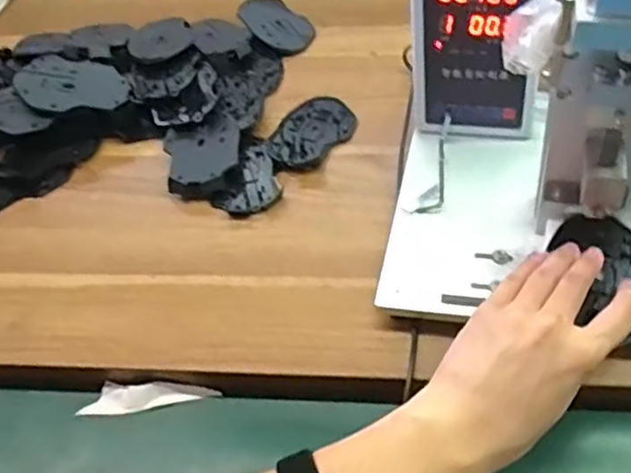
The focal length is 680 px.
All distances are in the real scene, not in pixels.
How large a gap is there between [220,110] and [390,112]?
0.583 feet

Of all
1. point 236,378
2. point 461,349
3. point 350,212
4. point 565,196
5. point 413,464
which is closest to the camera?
point 413,464

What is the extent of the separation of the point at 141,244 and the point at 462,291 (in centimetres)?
30.3

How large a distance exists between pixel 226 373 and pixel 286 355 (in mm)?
49

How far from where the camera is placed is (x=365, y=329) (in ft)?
1.748

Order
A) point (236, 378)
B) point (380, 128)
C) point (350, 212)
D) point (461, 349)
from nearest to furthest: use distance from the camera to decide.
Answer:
point (461, 349)
point (236, 378)
point (350, 212)
point (380, 128)

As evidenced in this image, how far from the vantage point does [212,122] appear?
27.71 inches

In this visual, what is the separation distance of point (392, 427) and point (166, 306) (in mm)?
253

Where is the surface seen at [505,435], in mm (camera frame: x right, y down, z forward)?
(105, 110, 368)

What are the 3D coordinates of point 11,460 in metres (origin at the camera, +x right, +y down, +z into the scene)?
(-0.229, 0.169, 0.532)

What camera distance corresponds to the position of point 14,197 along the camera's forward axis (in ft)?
2.229

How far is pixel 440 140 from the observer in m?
0.630

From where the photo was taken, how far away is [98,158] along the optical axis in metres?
0.711

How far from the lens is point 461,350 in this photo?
1.316ft

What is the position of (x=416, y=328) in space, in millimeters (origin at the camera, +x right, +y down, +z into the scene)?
(79, 71, 519)

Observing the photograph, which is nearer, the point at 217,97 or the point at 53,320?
the point at 53,320

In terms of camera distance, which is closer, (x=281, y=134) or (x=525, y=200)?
(x=525, y=200)

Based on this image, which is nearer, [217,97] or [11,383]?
[11,383]

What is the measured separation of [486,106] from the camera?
1.971ft

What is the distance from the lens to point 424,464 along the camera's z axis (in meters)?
0.365

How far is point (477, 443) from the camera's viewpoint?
368 millimetres

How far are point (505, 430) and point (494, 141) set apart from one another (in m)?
0.322

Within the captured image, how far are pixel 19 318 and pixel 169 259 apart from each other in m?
0.130
